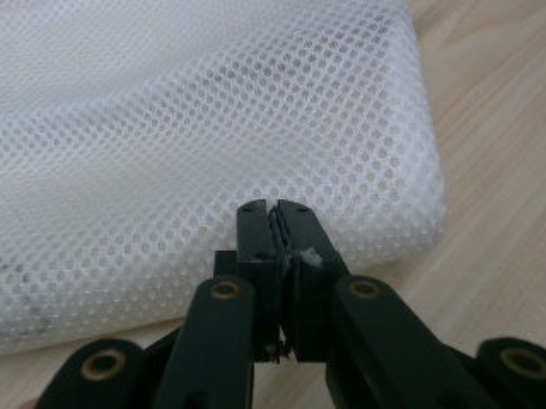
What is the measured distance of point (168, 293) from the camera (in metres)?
0.10

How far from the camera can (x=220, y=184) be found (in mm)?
109

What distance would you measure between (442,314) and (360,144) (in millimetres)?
66

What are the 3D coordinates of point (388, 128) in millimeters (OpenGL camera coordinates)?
(32, 21, -107)

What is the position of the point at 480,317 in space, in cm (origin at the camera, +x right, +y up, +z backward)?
(6.8, -3.8, -12.8)

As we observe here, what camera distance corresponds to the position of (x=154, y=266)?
0.314 ft

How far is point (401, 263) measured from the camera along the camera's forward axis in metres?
0.14

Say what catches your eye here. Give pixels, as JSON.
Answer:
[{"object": "mesh cloth", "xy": [137, 128]}]

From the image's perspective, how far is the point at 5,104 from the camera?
15.4cm

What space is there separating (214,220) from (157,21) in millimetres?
129

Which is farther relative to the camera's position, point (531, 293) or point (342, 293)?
point (531, 293)

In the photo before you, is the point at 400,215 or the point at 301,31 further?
the point at 301,31

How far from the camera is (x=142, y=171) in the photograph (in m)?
0.12

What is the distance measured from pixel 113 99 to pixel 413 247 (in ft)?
0.41

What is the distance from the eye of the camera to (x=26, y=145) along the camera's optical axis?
0.467 feet

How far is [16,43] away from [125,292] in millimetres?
155

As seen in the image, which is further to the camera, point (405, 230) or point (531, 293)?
point (531, 293)

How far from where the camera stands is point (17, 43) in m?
0.17
